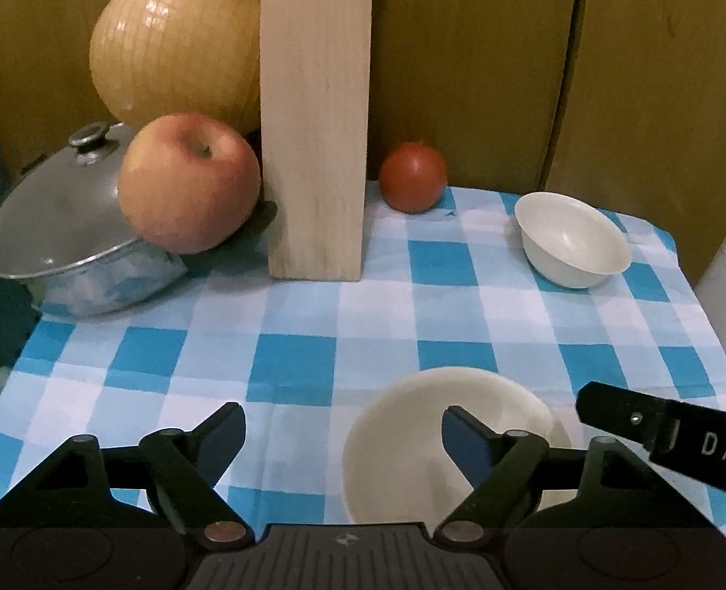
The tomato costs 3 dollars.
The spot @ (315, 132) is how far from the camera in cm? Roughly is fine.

25

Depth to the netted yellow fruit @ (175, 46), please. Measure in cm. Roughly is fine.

21

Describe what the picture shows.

A black gripper reaches over a blue and white checkered tablecloth holding two pale bowls, a tomato, an apple, a lidded pot, an upright piece of wood and a netted yellow fruit.

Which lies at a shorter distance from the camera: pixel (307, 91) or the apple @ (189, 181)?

apple @ (189, 181)

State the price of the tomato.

3 dollars

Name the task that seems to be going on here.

Sorting or moving kitchen items

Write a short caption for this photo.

Gripper over a checkered kitchen table

